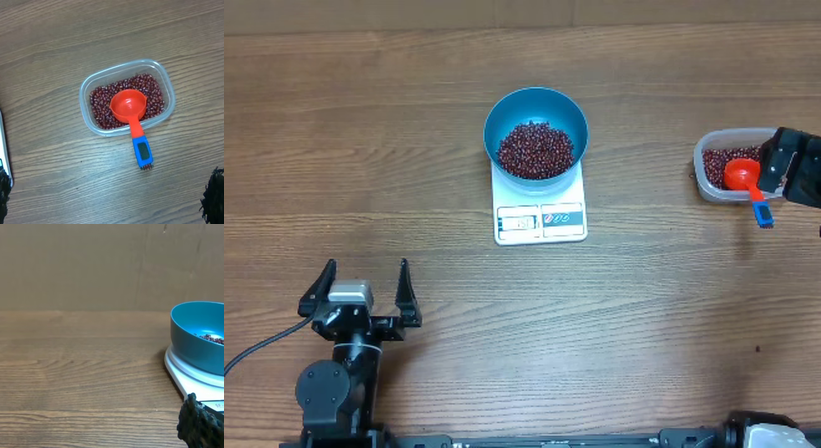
- Estimate depth: the surface at 90,279. (in m) Number only.
= 0.573
- If I'm looking through this camera, how far away is the surface at 193,348, in m? Number only.
= 0.315
- how much further back is the surface at 123,312 compared to the surface at 20,324
(in m) Number only.
= 0.110
- Find the distance between the brown wall at 43,261 and the camera. (in m) Number only.
= 0.531
